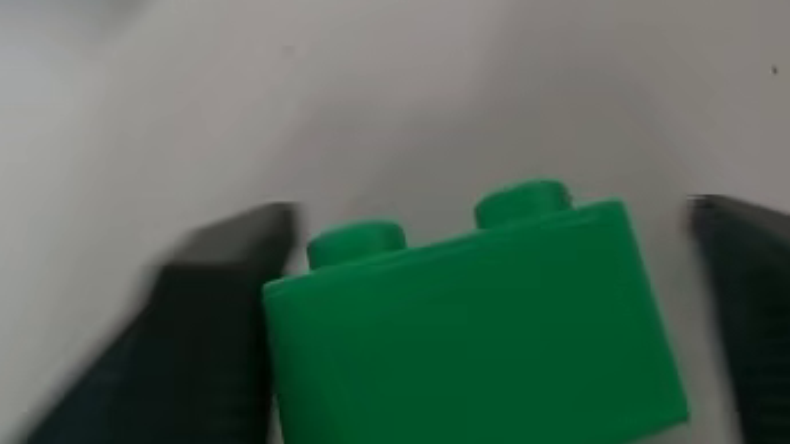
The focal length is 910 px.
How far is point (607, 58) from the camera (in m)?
0.123
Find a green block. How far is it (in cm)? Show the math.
Pixel: (472, 349)
Opposite edges: (275, 388), (654, 296)
Span in pixels = √((654 − 275)² + (388 − 296)²) = 390 px
Real span ≈ 3.7 cm
Distance from the camera = focal length × real span / span in pixels = 910 × 3.7 / 390 = 8.6 cm
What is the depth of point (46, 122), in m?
0.124
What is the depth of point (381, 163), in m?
0.120
